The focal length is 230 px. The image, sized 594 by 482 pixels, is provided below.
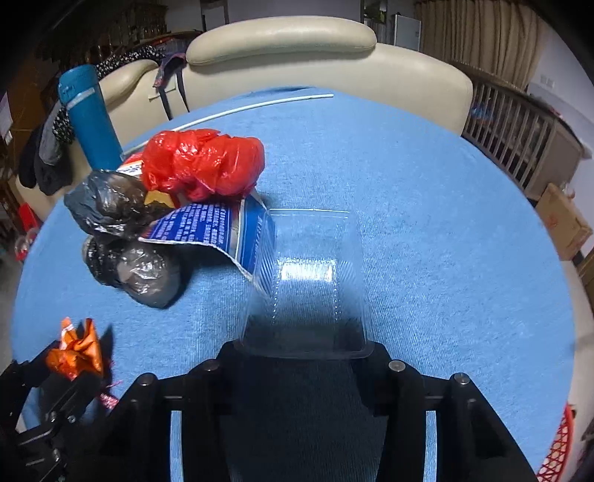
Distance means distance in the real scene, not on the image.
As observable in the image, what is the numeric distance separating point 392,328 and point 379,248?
0.062m

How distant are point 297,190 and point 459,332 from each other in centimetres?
18.0

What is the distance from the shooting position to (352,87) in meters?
0.483

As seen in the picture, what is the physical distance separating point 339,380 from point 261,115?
1.465ft

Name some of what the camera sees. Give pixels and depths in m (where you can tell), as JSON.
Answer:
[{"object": "clear plastic container", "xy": [312, 274]}, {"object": "torn blue packet", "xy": [219, 226], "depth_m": 0.121}, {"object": "red basket", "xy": [557, 449]}, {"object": "red plastic bag", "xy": [202, 163], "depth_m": 0.108}]

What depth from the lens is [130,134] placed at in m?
0.539

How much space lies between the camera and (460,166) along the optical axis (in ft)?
0.836

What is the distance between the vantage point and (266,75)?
18.31 inches

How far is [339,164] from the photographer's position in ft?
0.784

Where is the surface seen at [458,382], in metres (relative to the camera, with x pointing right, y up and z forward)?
(0.060, -0.046, 0.062)

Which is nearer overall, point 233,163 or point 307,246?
point 233,163

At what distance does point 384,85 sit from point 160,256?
2.206 ft

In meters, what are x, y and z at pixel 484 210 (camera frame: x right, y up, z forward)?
(0.211, 0.058, 0.194)

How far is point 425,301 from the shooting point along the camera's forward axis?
136 mm

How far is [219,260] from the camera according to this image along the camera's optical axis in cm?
16.2

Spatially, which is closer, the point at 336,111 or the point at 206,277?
the point at 206,277

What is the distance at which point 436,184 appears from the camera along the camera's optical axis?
21.9 cm

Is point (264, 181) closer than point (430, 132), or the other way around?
point (264, 181)
